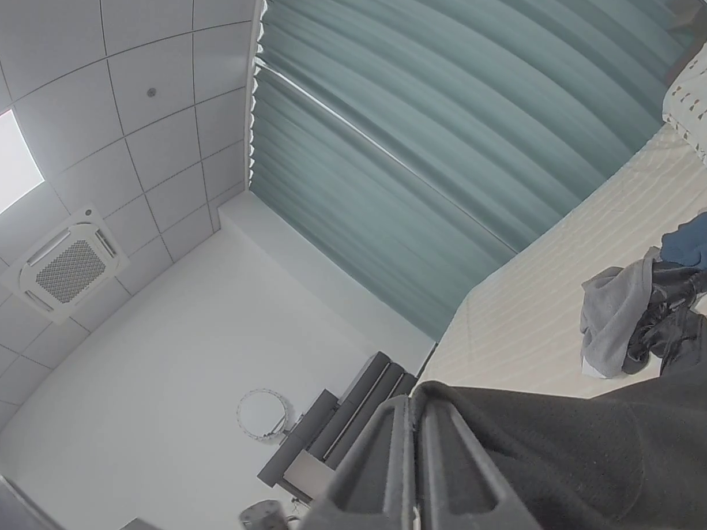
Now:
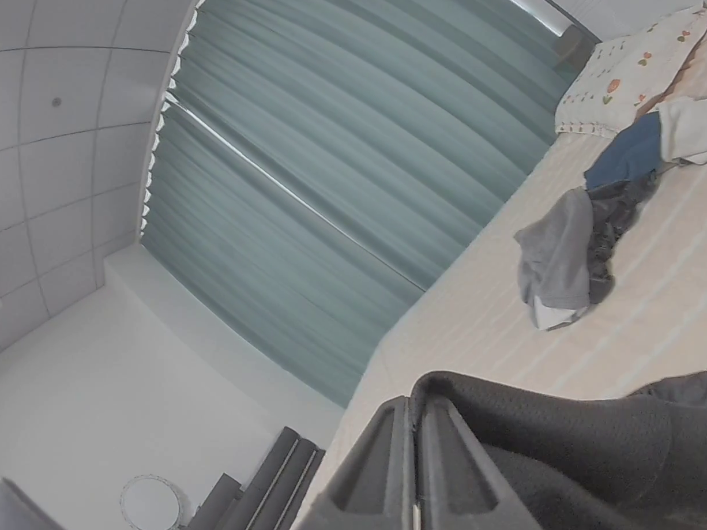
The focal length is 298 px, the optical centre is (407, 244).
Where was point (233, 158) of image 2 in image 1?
[330, 117]
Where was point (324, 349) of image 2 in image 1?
[418, 288]
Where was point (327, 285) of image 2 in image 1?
[423, 234]
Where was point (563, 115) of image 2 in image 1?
[671, 107]
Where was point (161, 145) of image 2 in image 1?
[258, 106]
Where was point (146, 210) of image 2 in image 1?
[252, 162]
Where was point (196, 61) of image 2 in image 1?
[279, 25]
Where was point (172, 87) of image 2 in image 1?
[260, 52]
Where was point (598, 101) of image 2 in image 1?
[705, 128]
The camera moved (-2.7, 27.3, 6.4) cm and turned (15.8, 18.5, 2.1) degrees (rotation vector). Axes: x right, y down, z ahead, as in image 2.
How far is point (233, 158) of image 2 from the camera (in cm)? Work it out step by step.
In image 1: (330, 117)
Lens distortion: too large to triangulate
Depth ≈ 192.9 cm
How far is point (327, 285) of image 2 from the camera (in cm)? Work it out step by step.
In image 1: (423, 234)
Lens distortion: small
Corrected for the turn = (423, 234) rotated by (-15.8, -18.5, -2.1) degrees = (324, 321)
Parallax in y = 321 - 285 = 36 px
Pixels from centre = 321 - 244 = 77 px
Depth = (focal length * move down - pixels from centre * move ahead) / parallax = (298 * 27.3 - 77 * 6.4) / 36 = (8135.4 - 492.8) / 36 = 7642.6 / 36 = 212.3 cm
